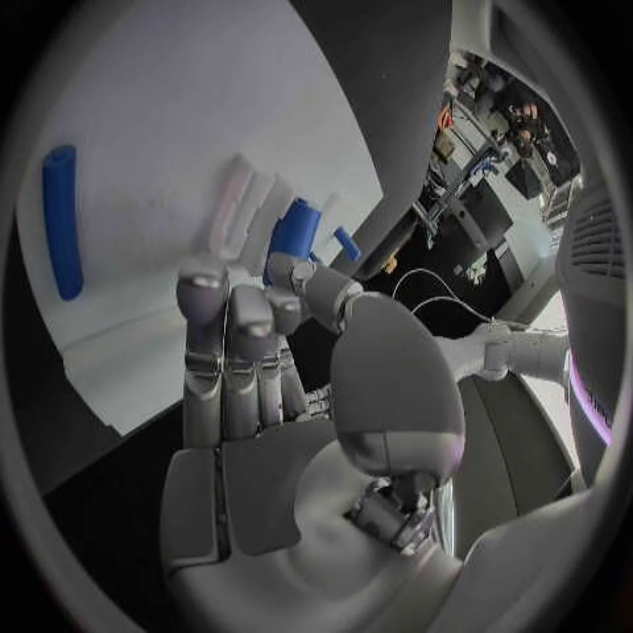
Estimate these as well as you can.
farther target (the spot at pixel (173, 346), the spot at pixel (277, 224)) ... the spot at pixel (173, 346)
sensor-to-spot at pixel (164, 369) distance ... 15.9 cm
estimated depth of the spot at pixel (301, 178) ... 12.2 cm
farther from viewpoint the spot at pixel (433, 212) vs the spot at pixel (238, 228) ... the spot at pixel (433, 212)
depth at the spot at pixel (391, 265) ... 198.6 cm
